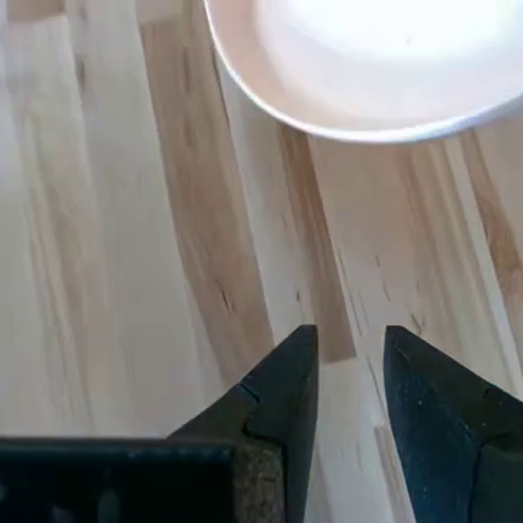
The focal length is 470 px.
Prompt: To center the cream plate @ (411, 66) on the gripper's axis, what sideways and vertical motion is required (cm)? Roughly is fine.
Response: right 2 / up 6

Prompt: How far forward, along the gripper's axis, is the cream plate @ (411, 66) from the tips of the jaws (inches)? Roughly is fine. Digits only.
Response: 3

